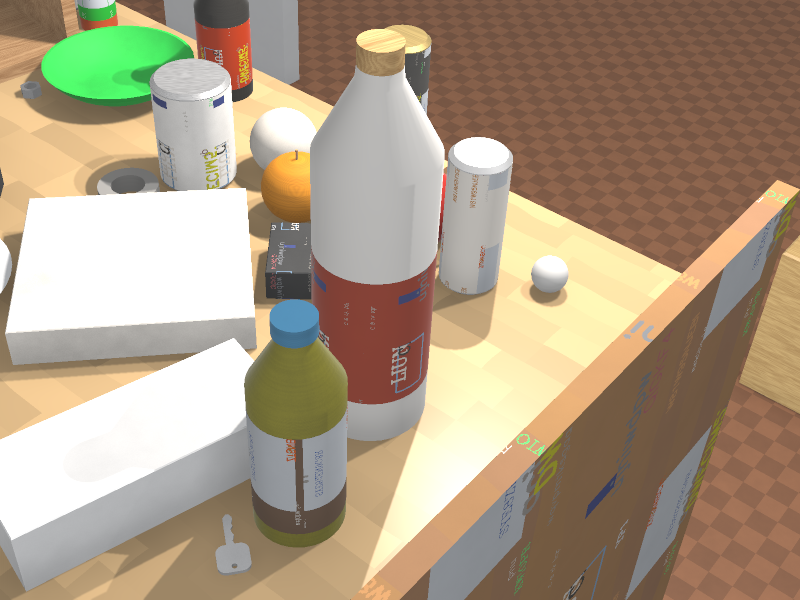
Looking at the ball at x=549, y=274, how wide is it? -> 0.032 meters
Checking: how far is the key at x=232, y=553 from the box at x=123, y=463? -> 0.096 meters
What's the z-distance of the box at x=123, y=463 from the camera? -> 0.746 meters
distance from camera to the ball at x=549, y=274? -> 0.963 meters
